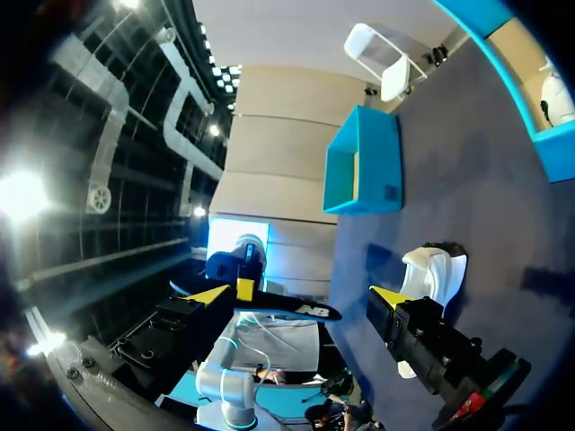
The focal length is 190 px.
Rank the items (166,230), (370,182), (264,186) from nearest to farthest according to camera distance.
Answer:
(370,182)
(264,186)
(166,230)

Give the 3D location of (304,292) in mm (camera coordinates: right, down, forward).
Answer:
(47, 921, 2322)

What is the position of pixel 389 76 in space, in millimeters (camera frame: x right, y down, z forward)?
(674, -1093, 1005)

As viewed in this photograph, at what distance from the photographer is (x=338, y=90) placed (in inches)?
85.91

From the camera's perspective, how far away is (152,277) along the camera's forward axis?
12.826 feet

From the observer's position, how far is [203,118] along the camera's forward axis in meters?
4.742

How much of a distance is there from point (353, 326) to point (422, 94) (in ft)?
2.728

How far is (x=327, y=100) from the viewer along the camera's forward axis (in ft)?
7.322

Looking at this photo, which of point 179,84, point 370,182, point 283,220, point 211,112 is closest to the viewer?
point 370,182

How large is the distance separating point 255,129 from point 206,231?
4.556 meters

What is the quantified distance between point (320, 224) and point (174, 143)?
4.582m

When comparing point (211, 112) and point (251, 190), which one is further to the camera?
point (211, 112)

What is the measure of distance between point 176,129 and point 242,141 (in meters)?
3.322

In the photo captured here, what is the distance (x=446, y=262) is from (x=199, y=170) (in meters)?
6.402

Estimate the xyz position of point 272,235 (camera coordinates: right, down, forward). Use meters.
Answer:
(-0.301, 0.161, 2.033)

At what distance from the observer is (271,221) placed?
202.7cm

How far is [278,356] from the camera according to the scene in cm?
93.1

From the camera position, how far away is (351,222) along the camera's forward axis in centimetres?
83.0

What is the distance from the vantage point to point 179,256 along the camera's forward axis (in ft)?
16.684

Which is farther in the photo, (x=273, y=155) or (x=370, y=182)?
(x=273, y=155)

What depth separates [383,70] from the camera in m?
1.137

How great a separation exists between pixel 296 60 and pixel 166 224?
5098 millimetres

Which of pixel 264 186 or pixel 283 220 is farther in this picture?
pixel 264 186
